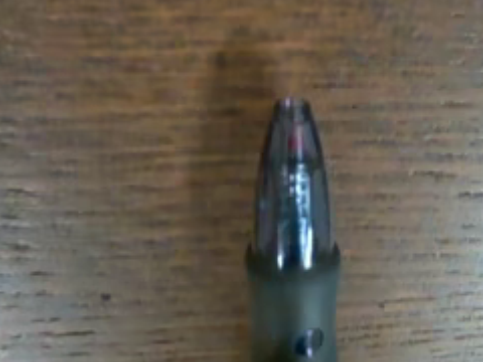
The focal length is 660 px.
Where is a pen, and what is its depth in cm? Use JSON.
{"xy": [292, 256], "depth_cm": 7.8}
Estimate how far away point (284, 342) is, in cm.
8.3
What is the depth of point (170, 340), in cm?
9.0
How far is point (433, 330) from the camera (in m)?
0.093
